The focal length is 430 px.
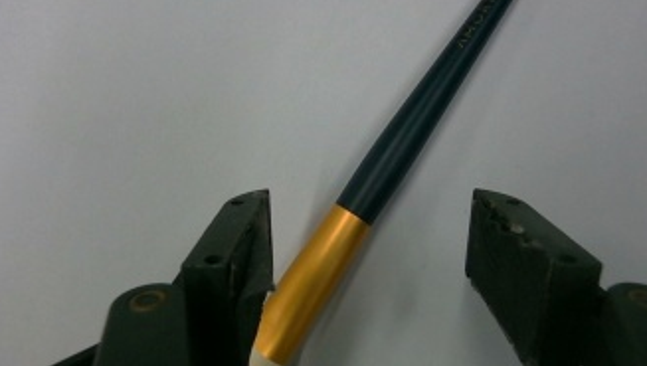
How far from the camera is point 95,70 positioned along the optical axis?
15.1cm

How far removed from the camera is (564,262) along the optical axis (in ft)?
0.221

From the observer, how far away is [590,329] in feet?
0.220

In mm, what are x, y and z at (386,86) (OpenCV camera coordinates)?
(21, -31, 139)

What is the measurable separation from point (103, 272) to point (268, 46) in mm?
91

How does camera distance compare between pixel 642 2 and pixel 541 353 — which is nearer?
pixel 541 353

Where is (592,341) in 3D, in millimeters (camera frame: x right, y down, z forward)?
(43, 25, 66)

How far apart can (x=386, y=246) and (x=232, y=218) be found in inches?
2.39

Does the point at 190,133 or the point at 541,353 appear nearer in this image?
the point at 541,353

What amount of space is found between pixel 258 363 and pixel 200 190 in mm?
57

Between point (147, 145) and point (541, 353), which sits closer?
point (541, 353)

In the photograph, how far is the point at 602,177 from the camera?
12.8 centimetres

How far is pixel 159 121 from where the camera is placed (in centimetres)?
14.6

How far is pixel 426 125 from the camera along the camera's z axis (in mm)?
129

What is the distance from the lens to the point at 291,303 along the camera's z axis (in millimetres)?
121

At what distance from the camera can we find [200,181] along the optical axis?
0.463 ft

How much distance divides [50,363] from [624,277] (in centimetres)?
17.9
